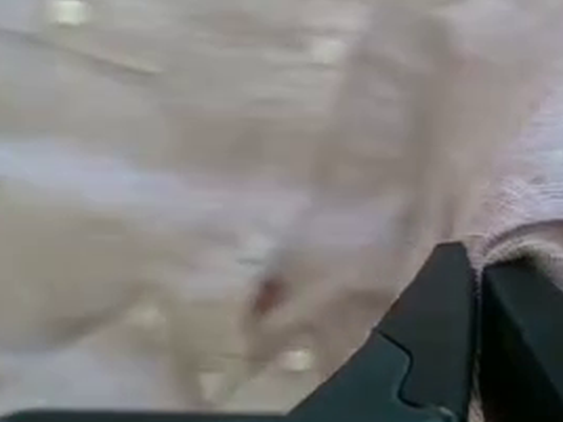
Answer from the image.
Tell me: the surface at [335, 139] or the surface at [15, 7], which is nearer the camera?
The surface at [335, 139] is closest.
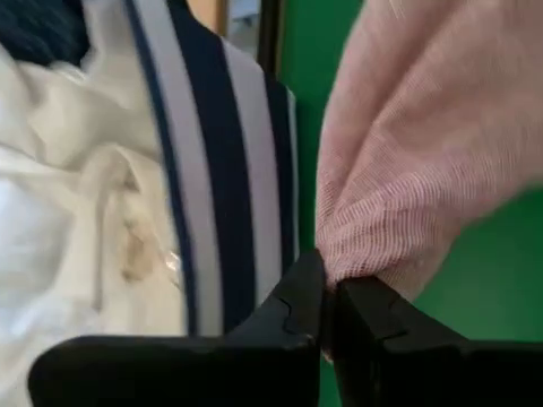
Tell me: the surface at [394, 327] or the surface at [182, 76], which is nearer the camera?
The surface at [394, 327] is closest.
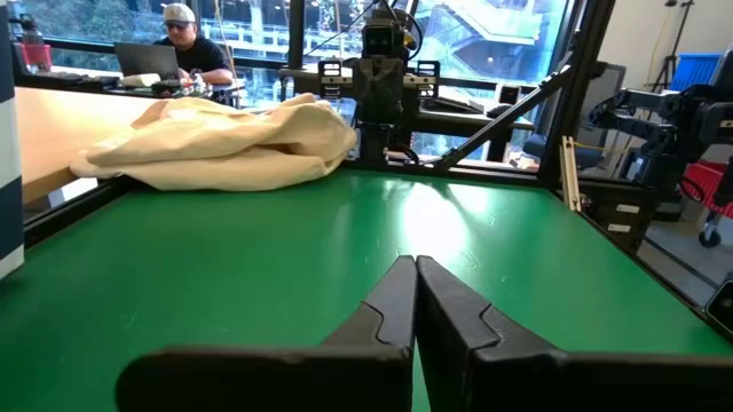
Tell me: the surface at [490, 293] or the surface at [416, 296], which is nearer the camera?
The surface at [416, 296] is closest.
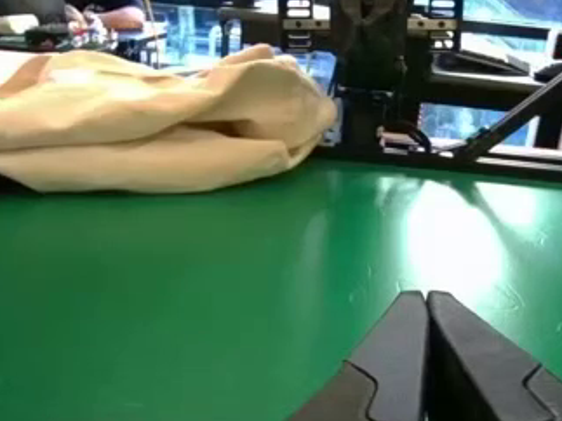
Tell me: the surface at [336, 260] or the surface at [420, 303], which is nearer the camera?
The surface at [420, 303] is closest.
